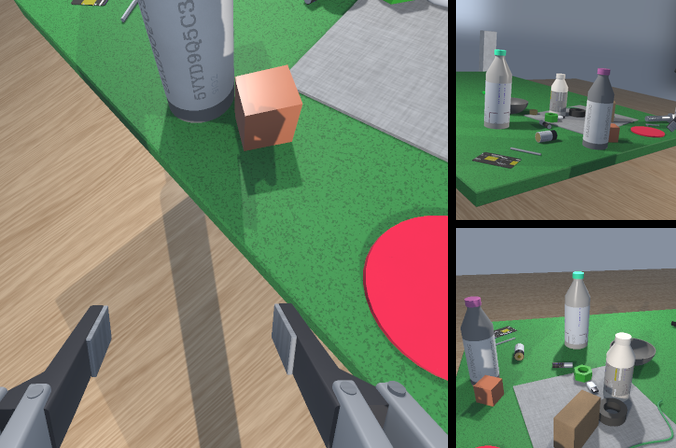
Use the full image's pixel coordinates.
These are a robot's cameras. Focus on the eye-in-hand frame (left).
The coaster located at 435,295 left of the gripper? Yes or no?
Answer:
No
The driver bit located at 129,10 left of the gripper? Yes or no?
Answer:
Yes
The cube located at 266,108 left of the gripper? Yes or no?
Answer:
No
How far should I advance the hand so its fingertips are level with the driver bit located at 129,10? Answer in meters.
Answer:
0.27m from the fingertips.
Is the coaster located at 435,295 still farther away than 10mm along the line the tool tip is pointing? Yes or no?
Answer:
Yes
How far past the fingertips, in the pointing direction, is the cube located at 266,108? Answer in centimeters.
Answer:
That'd be 9cm.
